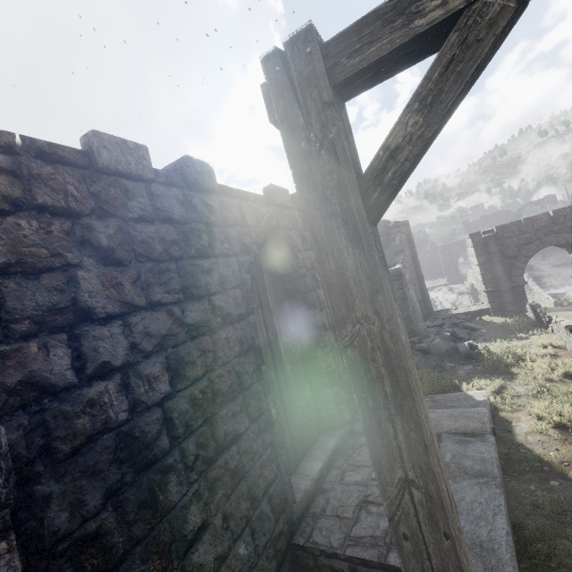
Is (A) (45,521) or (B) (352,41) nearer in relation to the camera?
(B) (352,41)

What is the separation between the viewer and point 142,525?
214 centimetres

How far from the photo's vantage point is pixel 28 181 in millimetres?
1995

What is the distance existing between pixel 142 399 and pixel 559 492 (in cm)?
570

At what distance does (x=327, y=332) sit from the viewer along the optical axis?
583 centimetres

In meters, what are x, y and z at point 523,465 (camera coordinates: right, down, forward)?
(3.90, 2.95, 4.70)

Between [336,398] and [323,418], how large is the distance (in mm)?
452

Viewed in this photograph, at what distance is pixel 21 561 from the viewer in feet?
5.11

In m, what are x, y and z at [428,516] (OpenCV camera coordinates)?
(0.64, 1.04, 1.29)

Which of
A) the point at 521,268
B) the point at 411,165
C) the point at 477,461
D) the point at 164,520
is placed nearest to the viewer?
the point at 411,165

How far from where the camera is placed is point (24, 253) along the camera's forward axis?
6.24ft

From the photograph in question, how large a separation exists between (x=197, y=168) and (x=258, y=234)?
4.22 ft

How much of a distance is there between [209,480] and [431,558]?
6.96 ft

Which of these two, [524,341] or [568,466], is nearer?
[568,466]

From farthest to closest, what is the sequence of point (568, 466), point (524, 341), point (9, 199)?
point (524, 341) > point (568, 466) > point (9, 199)

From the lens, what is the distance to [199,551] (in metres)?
2.50

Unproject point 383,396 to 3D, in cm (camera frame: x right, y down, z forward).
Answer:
(45, 51, 132)

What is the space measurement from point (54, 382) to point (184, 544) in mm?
1748

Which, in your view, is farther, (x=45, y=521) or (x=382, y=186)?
(x=45, y=521)

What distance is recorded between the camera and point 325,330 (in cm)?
577

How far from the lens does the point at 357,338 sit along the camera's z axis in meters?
1.35

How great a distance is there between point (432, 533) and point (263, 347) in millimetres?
3351

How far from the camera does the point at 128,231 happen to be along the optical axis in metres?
2.57
